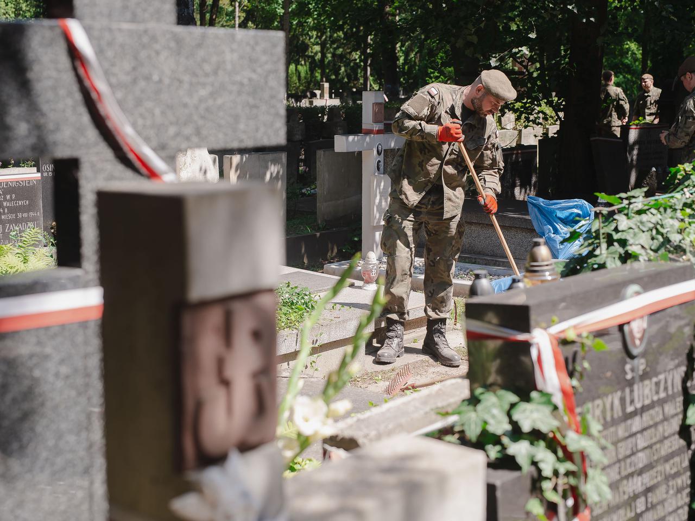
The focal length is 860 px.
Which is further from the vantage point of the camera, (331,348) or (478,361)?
(331,348)

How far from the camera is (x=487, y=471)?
2588 mm

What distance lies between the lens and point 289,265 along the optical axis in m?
10.7

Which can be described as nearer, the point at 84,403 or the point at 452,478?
the point at 452,478

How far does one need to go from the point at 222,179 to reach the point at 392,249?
5.35 metres

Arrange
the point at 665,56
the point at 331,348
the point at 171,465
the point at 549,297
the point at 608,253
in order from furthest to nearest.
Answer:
1. the point at 665,56
2. the point at 331,348
3. the point at 608,253
4. the point at 549,297
5. the point at 171,465

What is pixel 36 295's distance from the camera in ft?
7.07

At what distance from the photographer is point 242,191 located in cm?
170

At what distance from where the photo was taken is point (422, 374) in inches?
247

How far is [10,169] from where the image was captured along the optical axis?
1126 cm

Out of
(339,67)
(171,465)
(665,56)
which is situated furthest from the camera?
(339,67)

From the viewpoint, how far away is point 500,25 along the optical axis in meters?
10.5

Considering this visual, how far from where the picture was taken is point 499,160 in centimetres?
641

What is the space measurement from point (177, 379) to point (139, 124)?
85 centimetres

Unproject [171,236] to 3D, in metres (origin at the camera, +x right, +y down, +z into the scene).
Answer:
(-0.34, -0.05, 1.65)

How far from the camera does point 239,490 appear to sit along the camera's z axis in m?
1.72

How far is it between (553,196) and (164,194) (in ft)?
36.0

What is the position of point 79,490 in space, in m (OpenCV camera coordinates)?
(-0.71, 0.61, 2.27)

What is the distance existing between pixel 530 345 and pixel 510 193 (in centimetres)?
1024

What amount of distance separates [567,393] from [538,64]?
982cm

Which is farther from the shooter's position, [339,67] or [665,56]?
[339,67]

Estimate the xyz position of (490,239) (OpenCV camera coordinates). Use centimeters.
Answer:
(160, -23, 964)

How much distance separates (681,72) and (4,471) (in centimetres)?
935
